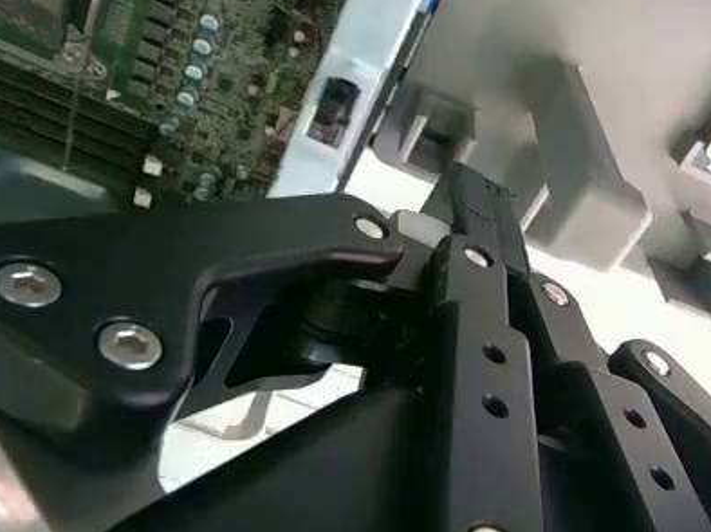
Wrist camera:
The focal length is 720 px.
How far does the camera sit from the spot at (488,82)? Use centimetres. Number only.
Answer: 34.8
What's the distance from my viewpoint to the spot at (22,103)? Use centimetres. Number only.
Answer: 37.1
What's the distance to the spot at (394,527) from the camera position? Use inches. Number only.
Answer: 2.8
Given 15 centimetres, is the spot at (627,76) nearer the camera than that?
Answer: No
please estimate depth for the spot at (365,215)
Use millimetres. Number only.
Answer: 116
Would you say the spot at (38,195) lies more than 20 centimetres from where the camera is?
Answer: Yes
